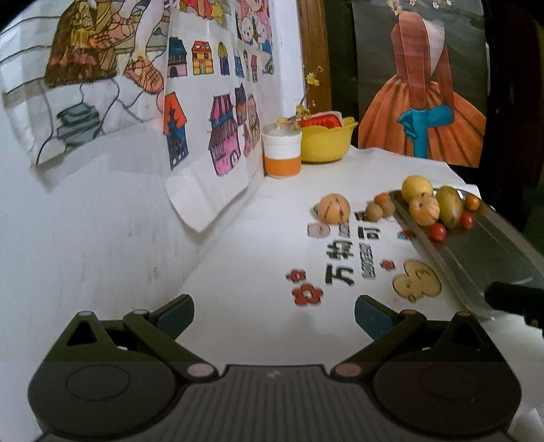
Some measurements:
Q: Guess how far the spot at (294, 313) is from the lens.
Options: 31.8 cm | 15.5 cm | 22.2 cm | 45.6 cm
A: 22.2 cm
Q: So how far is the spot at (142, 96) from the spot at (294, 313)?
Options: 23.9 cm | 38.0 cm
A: 23.9 cm
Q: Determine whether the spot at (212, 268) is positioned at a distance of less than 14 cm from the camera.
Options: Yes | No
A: No
